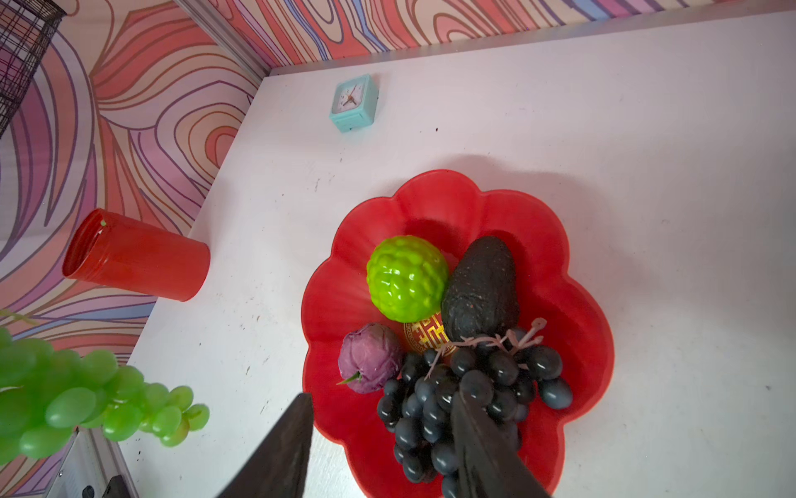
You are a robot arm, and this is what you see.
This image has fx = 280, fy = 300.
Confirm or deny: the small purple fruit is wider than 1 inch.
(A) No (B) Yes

(B) Yes

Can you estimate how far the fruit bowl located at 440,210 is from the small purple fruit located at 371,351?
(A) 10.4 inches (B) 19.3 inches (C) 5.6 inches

(C) 5.6 inches

